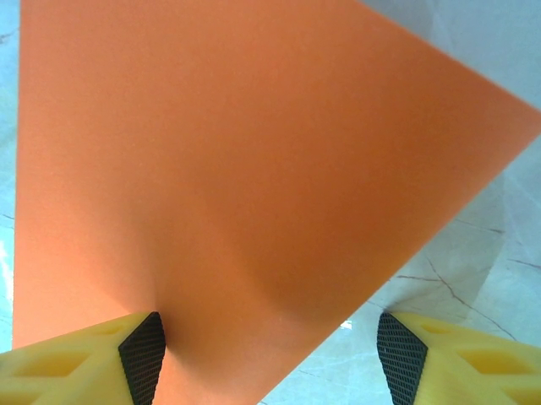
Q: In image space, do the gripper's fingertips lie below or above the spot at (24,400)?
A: The gripper's fingertips appear above the spot at (24,400) in the 2D image.
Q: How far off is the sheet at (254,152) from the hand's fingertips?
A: The fingertips are 52 mm from the sheet at (254,152).
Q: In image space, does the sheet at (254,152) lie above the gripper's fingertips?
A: Yes.
